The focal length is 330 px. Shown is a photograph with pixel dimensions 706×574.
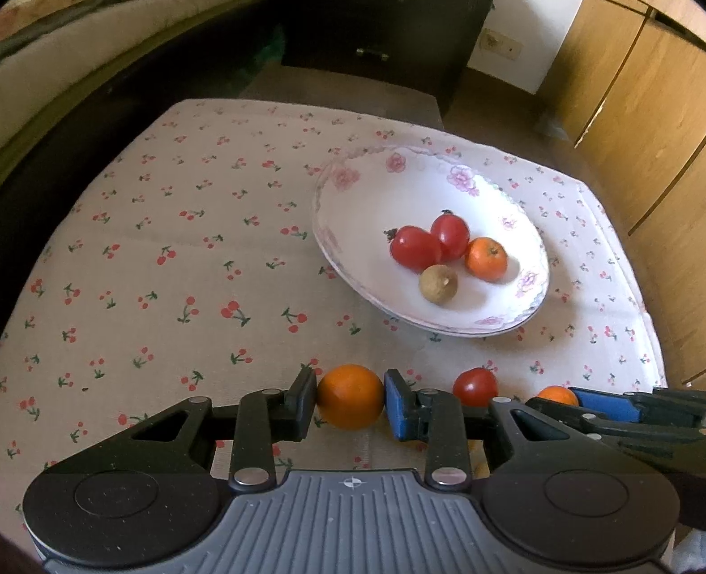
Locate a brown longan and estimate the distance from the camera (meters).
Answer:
(438, 285), 0.204 meters

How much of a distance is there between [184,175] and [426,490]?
294 mm

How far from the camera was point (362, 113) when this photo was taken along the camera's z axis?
15.33 inches

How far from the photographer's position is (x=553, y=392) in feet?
0.55

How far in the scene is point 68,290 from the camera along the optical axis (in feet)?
0.57

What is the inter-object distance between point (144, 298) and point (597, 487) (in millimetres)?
236

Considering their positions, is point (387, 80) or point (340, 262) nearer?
point (340, 262)

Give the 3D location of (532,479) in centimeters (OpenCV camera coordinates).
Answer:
(3.7, 3.9, 5.3)

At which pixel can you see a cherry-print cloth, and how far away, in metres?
(173, 275), 0.202 metres

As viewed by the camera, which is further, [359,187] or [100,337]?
[359,187]

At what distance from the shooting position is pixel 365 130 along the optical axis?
13.64 inches

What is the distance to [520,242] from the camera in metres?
0.26

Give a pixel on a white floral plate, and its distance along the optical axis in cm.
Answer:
(524,310), 20.3 cm

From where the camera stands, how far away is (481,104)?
1148mm

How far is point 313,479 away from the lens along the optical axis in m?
0.06

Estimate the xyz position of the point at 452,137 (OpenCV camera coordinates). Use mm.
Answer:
(122, -185, 371)

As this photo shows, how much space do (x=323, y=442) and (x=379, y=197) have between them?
19.4cm

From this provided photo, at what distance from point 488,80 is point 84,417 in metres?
1.55

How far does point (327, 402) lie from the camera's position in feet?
0.46

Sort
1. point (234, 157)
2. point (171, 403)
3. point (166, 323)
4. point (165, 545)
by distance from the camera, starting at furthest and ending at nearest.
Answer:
point (234, 157) > point (166, 323) > point (171, 403) > point (165, 545)

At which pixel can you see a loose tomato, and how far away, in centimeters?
(475, 386), 17.8 centimeters
